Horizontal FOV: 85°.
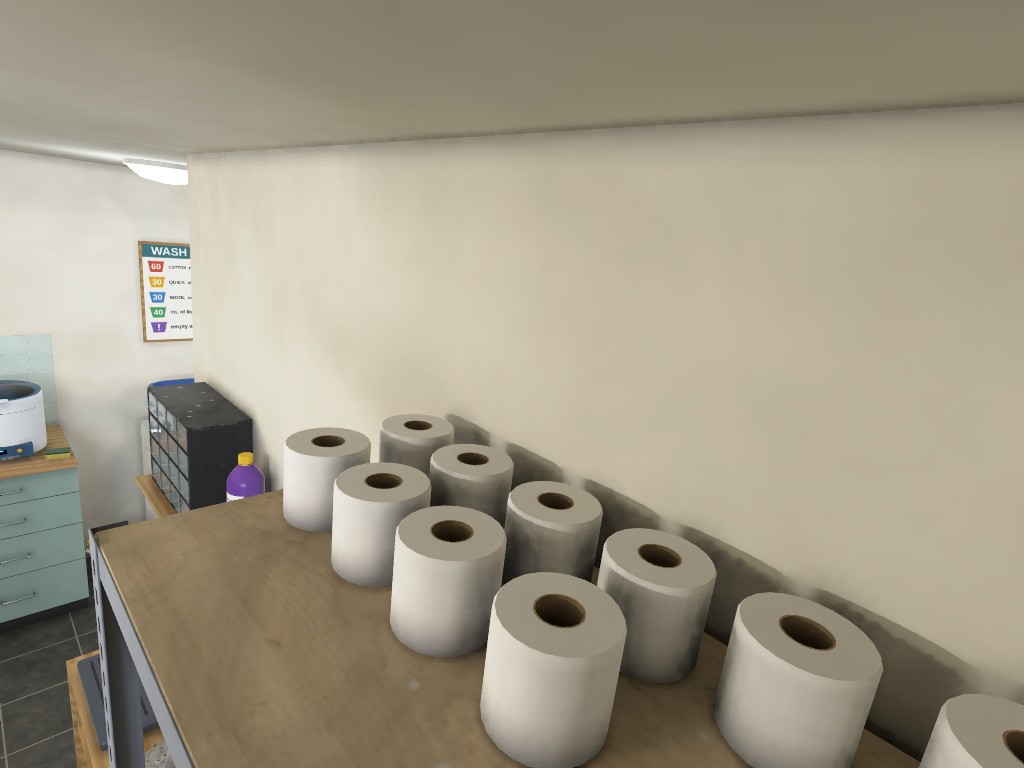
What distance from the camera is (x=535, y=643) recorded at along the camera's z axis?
15.71 inches

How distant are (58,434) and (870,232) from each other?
3753 mm

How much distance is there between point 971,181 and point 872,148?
7.5cm

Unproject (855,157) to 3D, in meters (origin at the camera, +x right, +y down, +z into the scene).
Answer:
(0.286, -0.189, 0.466)

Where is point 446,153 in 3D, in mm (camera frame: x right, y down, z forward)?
(-98, -345, 838)

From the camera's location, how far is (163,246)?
3258 millimetres

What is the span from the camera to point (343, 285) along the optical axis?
3.606 ft

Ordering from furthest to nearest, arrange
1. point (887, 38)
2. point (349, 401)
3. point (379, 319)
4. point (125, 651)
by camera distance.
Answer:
1. point (349, 401)
2. point (379, 319)
3. point (125, 651)
4. point (887, 38)

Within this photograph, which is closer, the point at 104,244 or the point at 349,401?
the point at 349,401

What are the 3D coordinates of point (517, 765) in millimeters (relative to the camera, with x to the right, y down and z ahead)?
(4, 283, 415)

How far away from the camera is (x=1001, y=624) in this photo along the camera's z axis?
0.429 metres

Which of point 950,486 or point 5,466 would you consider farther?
point 5,466

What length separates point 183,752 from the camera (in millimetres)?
402

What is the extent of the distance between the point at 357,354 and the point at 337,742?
764 mm

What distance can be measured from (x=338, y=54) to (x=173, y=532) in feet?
1.798

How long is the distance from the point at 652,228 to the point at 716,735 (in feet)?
1.580

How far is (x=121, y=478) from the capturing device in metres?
3.431

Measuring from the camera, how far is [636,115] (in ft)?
1.829

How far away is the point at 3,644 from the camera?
2708 mm

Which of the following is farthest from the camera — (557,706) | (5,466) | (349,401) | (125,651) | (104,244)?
(104,244)

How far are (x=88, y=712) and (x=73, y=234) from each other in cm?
247.3

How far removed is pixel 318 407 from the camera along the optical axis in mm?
1233

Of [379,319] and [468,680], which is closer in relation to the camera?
[468,680]
